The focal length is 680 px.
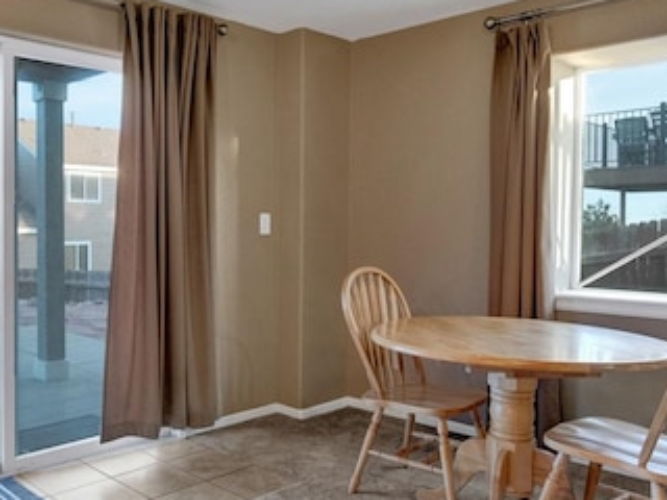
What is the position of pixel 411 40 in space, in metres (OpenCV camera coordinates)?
(0.46, -1.26, 4.10)

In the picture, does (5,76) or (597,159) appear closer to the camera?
(5,76)

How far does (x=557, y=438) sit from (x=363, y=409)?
2.05 metres

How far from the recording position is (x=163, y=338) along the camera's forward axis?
347cm

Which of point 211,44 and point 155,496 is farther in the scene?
point 211,44

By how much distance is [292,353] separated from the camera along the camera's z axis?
4.21 meters

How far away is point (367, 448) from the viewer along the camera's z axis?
292 cm

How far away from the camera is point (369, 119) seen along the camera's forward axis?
14.2 feet

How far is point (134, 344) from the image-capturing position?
10.9ft

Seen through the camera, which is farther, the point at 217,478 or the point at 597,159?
the point at 597,159

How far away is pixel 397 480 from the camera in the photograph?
10.4ft

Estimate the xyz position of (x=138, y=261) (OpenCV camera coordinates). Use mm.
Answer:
(-975, 56, 3318)

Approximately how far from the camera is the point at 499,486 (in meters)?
2.56

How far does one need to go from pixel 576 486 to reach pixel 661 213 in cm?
140

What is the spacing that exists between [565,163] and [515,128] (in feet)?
1.28

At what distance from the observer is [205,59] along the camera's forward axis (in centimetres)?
363

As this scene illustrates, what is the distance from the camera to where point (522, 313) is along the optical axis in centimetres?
349

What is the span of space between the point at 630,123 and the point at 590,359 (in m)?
1.79

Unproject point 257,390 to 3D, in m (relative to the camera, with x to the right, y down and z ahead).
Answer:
(-0.48, 0.86, 4.16)

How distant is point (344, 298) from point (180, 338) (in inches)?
37.8

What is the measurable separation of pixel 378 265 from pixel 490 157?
101 centimetres
